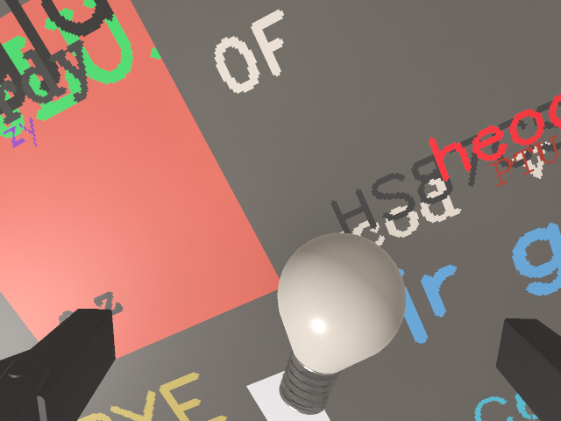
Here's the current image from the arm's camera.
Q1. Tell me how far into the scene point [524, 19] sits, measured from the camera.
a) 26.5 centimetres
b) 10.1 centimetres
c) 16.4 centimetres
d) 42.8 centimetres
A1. b

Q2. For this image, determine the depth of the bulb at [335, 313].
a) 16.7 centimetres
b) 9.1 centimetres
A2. b

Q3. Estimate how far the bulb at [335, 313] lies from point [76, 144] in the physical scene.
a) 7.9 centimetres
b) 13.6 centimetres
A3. a

